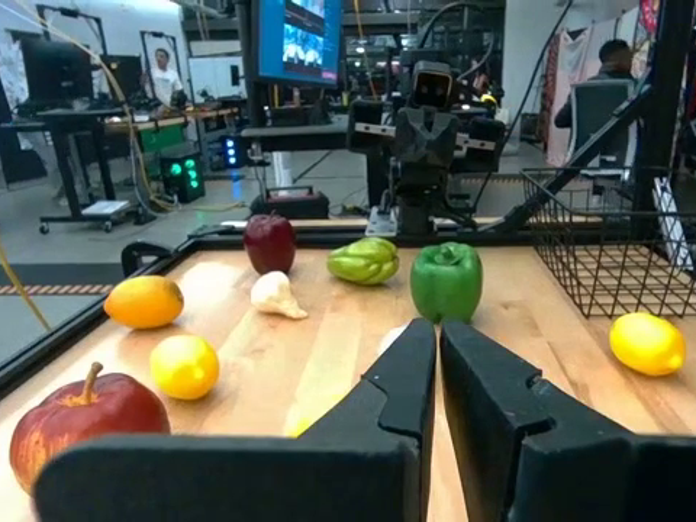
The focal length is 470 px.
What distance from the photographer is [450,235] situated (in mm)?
756

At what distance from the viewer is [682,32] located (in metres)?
0.655

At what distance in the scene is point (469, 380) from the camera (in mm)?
82

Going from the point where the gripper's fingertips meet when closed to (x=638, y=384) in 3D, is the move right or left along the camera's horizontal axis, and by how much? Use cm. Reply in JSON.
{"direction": "right", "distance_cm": 22.9}

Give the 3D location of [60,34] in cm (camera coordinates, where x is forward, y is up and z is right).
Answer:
(407.4, 185.4, -233.7)

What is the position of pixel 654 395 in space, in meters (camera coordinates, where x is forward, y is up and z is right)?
(0.362, -0.111, 0.254)

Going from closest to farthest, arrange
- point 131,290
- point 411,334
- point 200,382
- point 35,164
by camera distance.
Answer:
point 411,334 < point 200,382 < point 131,290 < point 35,164

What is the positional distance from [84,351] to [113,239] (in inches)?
162.40

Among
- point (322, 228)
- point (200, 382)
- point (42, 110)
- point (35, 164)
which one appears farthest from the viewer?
point (35, 164)

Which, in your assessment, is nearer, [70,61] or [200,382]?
[200,382]

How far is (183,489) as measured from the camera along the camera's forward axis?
0.037m

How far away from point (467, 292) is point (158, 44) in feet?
17.561

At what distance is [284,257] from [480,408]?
0.597 meters

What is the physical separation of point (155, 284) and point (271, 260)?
164mm

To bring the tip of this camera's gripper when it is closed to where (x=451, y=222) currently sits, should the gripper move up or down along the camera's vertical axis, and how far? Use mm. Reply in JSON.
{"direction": "up", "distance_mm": 87}

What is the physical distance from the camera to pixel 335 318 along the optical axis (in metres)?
0.540

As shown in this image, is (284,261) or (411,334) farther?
(284,261)

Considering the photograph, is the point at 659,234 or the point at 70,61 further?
the point at 70,61

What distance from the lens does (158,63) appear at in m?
4.936

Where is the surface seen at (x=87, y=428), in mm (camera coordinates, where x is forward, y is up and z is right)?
(265, -90, -139)

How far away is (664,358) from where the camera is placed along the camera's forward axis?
36.6 cm

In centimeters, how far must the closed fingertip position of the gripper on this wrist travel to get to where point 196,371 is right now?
32.7

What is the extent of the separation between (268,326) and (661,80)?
2.219 feet

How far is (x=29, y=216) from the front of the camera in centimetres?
498.9

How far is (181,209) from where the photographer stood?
5.073 meters

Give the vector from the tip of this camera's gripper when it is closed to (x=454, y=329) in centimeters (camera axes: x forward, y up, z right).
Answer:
(-0.9, 0.6, 0.2)

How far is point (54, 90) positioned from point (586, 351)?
15.804ft
